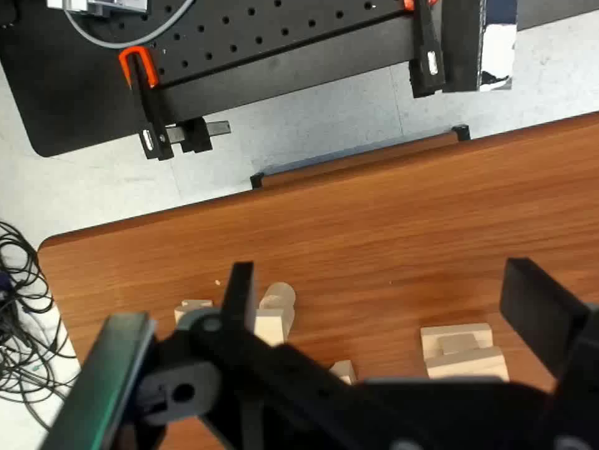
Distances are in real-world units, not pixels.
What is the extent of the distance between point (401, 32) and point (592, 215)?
0.224m

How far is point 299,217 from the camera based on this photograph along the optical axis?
427 mm

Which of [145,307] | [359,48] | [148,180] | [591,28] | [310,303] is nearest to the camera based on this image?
[359,48]

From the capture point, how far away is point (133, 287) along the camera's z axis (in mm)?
478

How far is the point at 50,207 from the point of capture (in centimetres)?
132.4

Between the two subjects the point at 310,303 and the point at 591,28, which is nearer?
the point at 310,303

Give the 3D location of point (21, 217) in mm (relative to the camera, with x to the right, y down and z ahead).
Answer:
(-817, -23, 1356)

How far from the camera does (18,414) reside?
1521mm

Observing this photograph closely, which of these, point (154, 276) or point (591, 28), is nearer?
point (154, 276)

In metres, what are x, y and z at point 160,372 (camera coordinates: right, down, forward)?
(-0.033, 0.035, 0.108)

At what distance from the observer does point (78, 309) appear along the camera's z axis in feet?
1.632

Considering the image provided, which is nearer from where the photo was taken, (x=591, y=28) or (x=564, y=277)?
(x=564, y=277)

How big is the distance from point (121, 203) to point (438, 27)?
1.077 metres

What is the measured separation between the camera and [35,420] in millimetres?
1519

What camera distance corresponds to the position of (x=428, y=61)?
0.387 m

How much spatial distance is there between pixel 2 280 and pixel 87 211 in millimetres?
388

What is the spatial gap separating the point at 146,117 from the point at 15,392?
146.9 centimetres

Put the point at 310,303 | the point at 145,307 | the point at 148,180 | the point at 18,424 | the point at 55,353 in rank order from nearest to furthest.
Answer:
the point at 310,303, the point at 145,307, the point at 148,180, the point at 55,353, the point at 18,424

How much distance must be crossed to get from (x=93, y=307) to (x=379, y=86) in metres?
0.825

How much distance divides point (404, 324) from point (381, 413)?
376mm

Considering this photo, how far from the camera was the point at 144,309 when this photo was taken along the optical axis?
1.583 ft

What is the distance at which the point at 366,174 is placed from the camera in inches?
16.04

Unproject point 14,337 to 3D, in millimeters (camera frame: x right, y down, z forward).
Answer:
(-898, 355, 1450)
